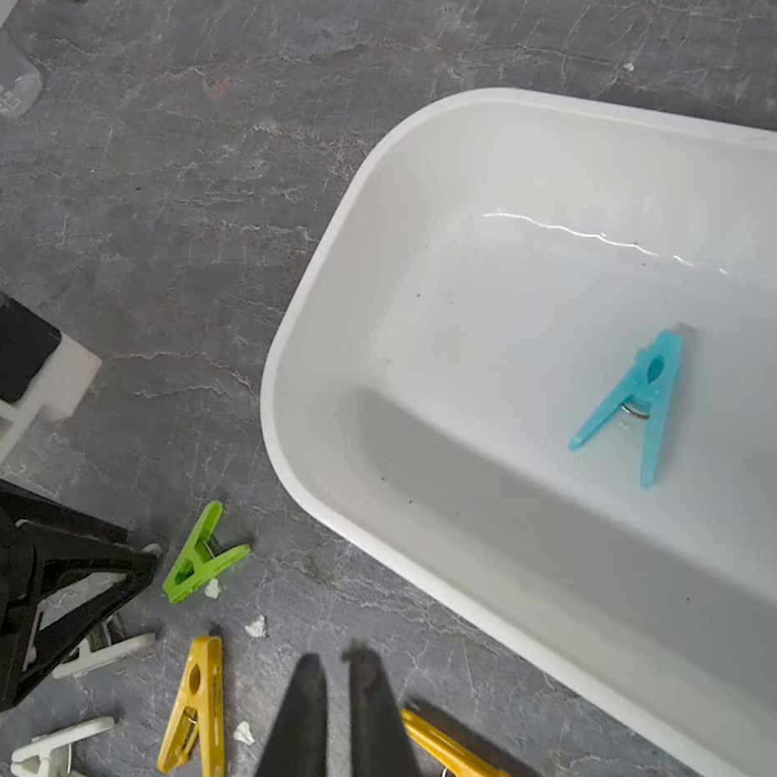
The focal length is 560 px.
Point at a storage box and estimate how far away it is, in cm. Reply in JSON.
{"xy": [295, 370], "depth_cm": 22.4}
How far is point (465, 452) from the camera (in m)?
0.24
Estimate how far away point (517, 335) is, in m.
0.24
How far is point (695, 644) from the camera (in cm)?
19.3
